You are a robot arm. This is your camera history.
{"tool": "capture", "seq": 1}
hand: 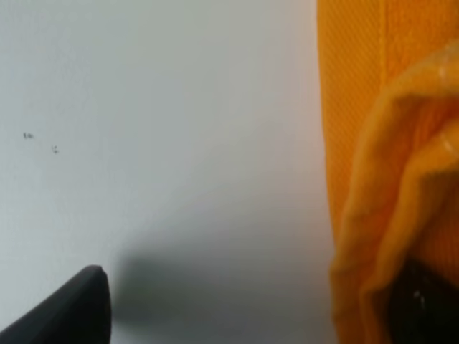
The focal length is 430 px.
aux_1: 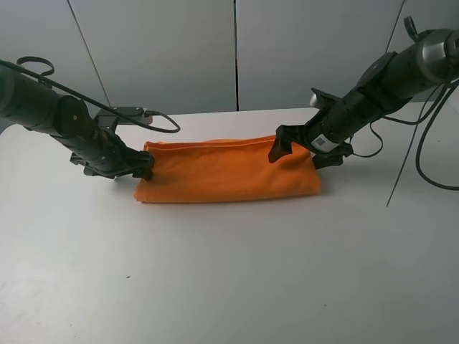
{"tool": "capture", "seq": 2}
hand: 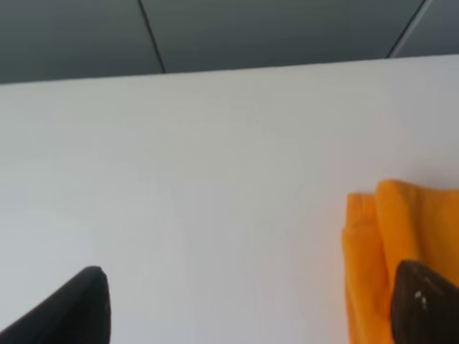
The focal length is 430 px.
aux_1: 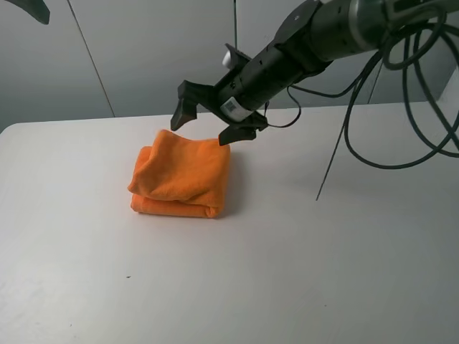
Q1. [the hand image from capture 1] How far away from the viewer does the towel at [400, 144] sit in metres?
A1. 0.114

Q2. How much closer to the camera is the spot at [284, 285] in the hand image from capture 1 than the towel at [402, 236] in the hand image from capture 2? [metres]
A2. 0.256

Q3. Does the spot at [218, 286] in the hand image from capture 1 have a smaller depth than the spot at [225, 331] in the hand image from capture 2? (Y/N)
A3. Y

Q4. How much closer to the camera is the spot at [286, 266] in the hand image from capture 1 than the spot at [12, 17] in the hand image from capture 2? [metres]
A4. 0.375

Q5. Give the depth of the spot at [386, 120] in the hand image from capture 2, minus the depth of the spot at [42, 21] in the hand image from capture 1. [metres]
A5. 0.345

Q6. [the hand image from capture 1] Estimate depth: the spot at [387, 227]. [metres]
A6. 0.117

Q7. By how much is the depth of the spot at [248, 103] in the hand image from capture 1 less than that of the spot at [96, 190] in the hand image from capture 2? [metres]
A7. 0.316

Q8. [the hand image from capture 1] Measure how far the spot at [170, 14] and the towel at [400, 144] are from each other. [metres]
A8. 0.072

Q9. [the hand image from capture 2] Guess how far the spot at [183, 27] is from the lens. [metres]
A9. 0.533

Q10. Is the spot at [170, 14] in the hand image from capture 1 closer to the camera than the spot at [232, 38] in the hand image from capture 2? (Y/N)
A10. Y

